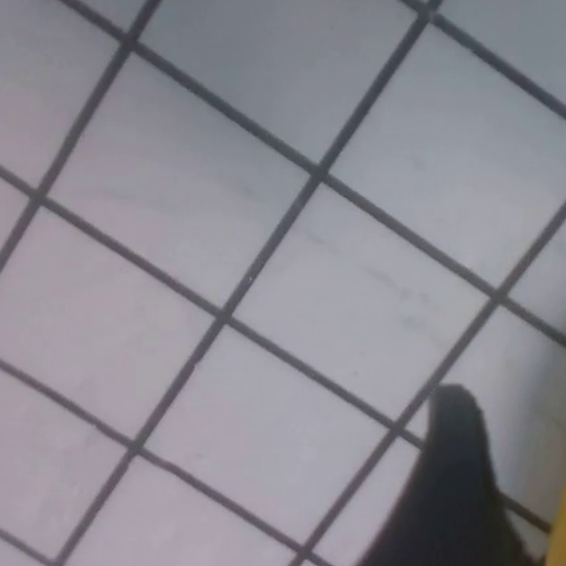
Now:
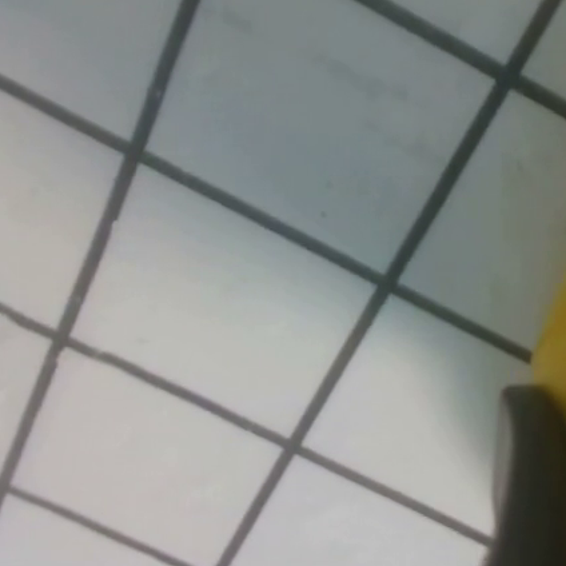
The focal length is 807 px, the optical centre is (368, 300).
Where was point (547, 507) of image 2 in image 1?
on the gripper
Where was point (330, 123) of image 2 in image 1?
[369, 309]
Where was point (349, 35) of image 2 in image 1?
[391, 252]
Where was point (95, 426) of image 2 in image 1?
[147, 521]
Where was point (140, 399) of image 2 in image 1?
[189, 502]
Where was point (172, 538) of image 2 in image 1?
out of view
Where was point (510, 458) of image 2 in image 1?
on the gripper
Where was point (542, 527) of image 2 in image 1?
on the gripper
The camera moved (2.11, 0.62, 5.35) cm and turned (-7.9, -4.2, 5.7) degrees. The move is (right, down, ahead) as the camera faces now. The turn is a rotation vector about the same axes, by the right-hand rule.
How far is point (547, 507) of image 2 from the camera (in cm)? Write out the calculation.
Same point in image 1: it moves with the camera, so can't triangulate
Depth ≈ 8.3 cm
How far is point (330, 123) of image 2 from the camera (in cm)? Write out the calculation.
Same point in image 1: (369, 309)
Lens distortion: small
Corrected for the turn = (369, 309) rotated by (7.9, 4.2, -5.7) degrees = (424, 194)
Disparity in x = 424 - 330 = 94 px
Pixels from centre = 424 - 368 = 56 px
Depth = (focal length × move right - pixels from centre × move ahead) / disparity = (807 × 2.11 - 56 × 5.35) / 94 = (1702.77 - 299.6) / 94 = 1403.17 / 94 = 14.9 cm
